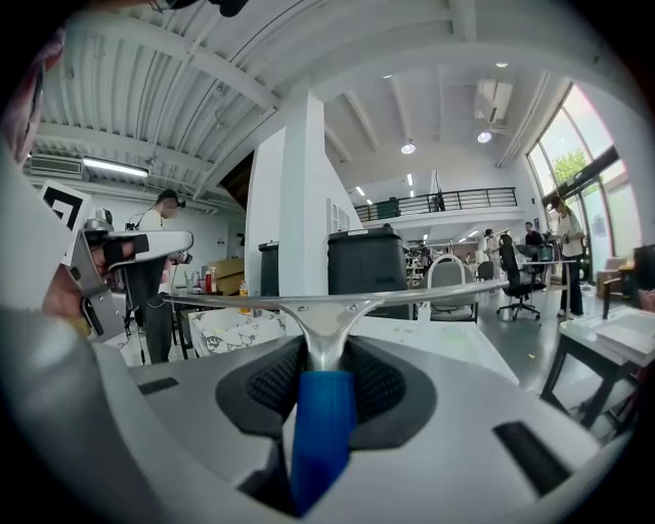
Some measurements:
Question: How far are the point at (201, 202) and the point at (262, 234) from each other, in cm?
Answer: 255.7 cm

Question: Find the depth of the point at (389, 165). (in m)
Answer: 5.077 m

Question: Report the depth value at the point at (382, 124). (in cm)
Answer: 389.8 cm

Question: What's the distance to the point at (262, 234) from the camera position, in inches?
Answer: 64.7 in

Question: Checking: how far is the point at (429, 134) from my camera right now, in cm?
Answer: 385.3 cm

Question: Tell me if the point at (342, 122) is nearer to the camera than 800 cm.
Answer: yes

